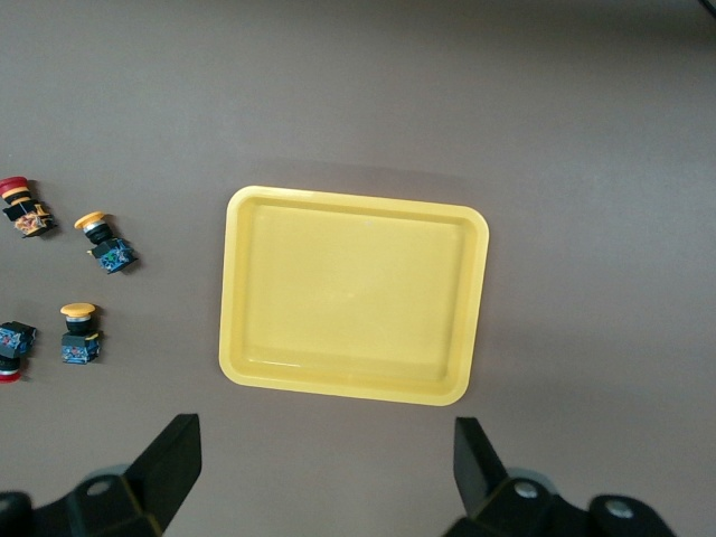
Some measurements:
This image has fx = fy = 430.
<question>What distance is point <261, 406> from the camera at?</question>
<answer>~0.613 m.</answer>
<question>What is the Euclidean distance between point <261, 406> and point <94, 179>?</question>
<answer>~0.385 m.</answer>
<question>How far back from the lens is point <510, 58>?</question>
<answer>~0.543 m.</answer>
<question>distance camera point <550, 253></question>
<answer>~0.572 m.</answer>
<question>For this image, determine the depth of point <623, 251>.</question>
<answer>~0.569 m.</answer>
